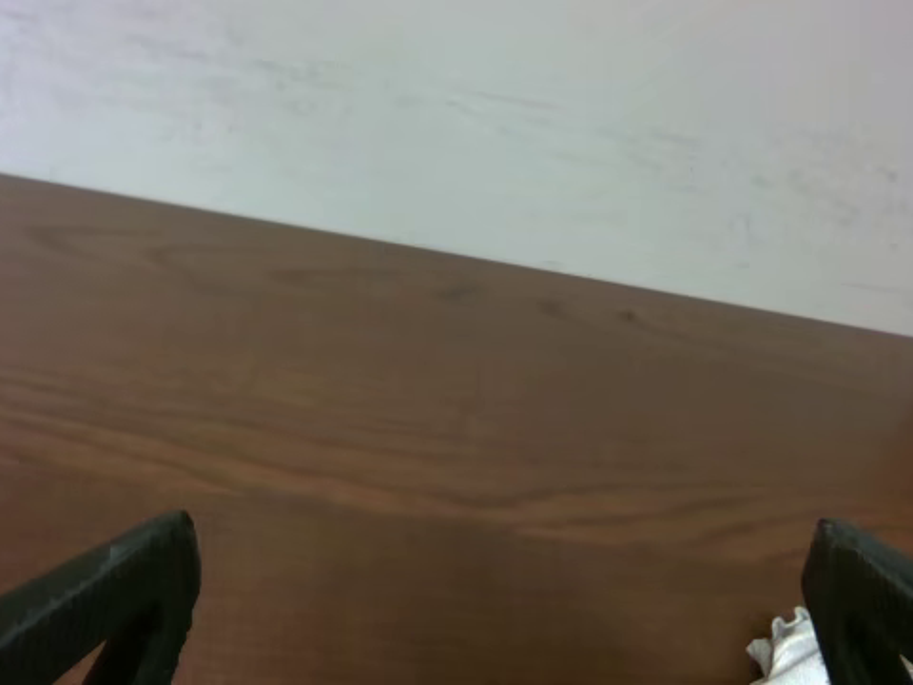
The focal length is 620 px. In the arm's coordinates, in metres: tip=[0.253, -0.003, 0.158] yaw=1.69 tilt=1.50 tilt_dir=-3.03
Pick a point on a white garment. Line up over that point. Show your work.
White garment: at (786, 655)
Going straight down, the gripper lands: below the image
Gap right in the image ≈ 0.136 m
Gap up in the image ≈ 0.091 m
Image right, in the arm's axes = (cos(yaw), sin(yaw)) = (cos(1.69), sin(1.69)) = (-0.119, 0.993)
Image up, in the arm's axes = (-sin(yaw), cos(yaw)) = (-0.993, -0.119)
Move = gap right · image right + gap up · image up = 0.136 · (-0.119, 0.993) + 0.091 · (-0.993, -0.119) = (-0.107, 0.124) m
New position = tip + move = (0.253, -0.003) + (-0.107, 0.124) = (0.146, 0.121) m
Distance to move = √((-0.107)² + 0.124²) = 0.164 m
Already lined up (within 0.02 m)? 0.164 ≥ 0.02, so no
